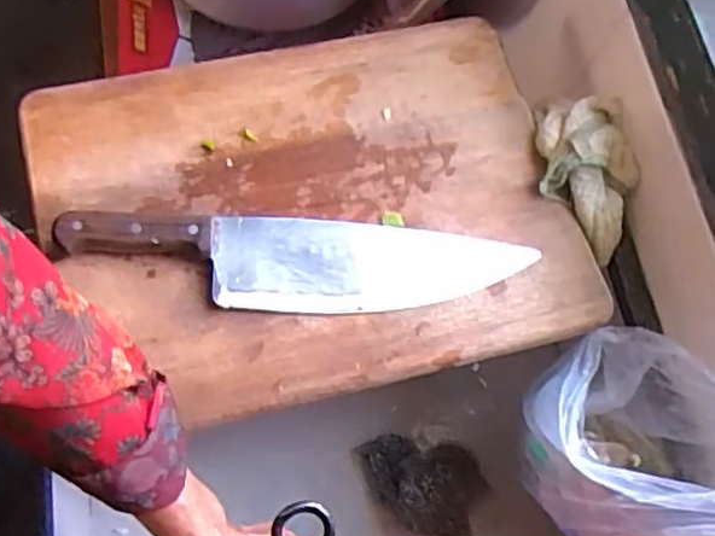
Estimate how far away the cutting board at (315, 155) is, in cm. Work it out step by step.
Edges: (35, 237), (533, 121)
Physical size ≈ 38.8 cm
Size in pixels = √((533 - 35)² + (237 - 121)²) = 511 px
Focal length ≈ 730 px
Depth = focal length · physical size / size in pixels = 730 · 38.8 / 511 = 55.4 cm
